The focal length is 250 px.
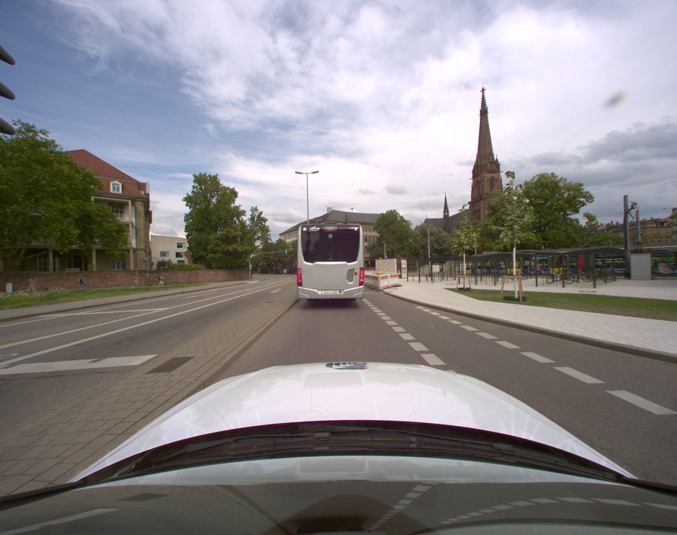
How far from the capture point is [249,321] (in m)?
6.86

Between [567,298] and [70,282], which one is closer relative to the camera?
[567,298]

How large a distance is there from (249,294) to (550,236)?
194 ft

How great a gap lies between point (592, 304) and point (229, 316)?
14632mm

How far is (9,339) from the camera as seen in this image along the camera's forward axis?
22.6ft

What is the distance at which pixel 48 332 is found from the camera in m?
7.63

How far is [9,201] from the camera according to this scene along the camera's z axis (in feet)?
82.2

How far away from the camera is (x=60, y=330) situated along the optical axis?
7914mm

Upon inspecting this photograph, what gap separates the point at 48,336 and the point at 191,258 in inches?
2899

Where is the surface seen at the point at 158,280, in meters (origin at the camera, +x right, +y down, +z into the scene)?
(-26.32, 2.05, 36.16)

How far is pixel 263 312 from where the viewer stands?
839 centimetres

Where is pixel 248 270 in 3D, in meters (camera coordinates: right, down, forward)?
(-21.04, 0.96, 56.27)

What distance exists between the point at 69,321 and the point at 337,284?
10.5m

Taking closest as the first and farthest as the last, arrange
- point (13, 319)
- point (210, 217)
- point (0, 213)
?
1. point (13, 319)
2. point (0, 213)
3. point (210, 217)

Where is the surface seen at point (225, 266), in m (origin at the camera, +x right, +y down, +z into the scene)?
(-21.92, 0.01, 47.27)

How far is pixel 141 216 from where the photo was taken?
150 feet

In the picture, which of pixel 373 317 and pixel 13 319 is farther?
pixel 13 319

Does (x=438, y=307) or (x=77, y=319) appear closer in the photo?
(x=438, y=307)

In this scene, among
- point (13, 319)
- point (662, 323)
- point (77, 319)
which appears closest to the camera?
point (662, 323)

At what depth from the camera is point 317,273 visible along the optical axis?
363 inches

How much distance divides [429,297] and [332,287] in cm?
542

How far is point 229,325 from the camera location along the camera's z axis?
21.3 ft

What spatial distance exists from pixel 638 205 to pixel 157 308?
35.4 m
